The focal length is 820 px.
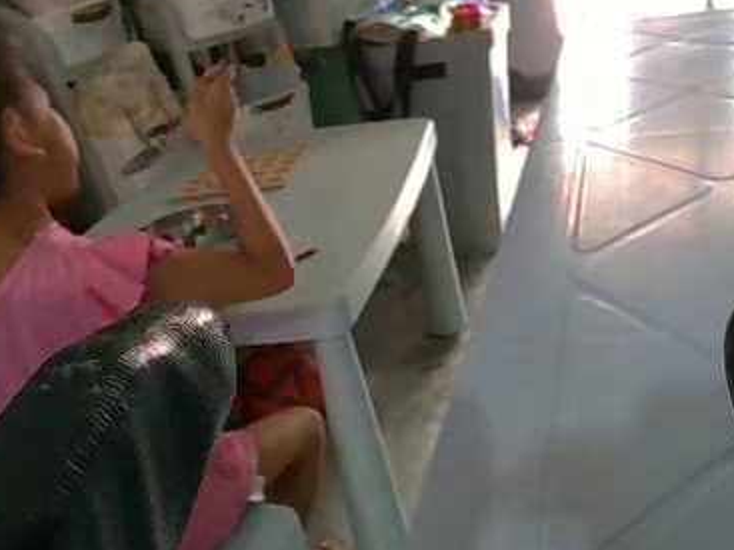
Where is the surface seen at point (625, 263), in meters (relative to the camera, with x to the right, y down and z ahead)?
(0.093, -0.004, 0.289)

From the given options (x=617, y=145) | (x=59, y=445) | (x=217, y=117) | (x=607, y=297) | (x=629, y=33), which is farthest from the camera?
(x=217, y=117)

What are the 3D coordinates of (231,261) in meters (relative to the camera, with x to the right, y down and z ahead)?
(-0.139, -0.014, 0.854)

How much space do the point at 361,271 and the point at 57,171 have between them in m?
0.39

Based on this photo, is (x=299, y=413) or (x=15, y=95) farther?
(x=299, y=413)

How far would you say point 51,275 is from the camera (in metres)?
0.74

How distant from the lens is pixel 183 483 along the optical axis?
0.09 metres

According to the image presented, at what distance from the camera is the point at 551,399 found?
0.742ft

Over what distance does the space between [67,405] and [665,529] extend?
0.15 meters

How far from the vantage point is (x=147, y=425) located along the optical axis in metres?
0.08

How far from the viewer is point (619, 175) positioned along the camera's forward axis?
1.191 feet

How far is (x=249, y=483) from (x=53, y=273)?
327 mm

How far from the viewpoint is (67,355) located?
8.4 centimetres

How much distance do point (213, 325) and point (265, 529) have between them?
83.5 cm

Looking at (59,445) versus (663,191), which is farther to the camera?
(663,191)

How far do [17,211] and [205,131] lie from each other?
21.1 centimetres

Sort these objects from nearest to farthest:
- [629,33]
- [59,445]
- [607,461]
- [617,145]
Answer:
[59,445] → [607,461] → [617,145] → [629,33]

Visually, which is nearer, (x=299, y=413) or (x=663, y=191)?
(x=663, y=191)

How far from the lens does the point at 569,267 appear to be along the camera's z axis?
29.5 centimetres

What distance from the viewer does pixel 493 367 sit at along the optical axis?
0.810ft

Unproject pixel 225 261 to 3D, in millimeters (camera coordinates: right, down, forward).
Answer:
(-145, -14, 851)

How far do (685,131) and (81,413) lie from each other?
38.4 centimetres

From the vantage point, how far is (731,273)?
26.9 cm
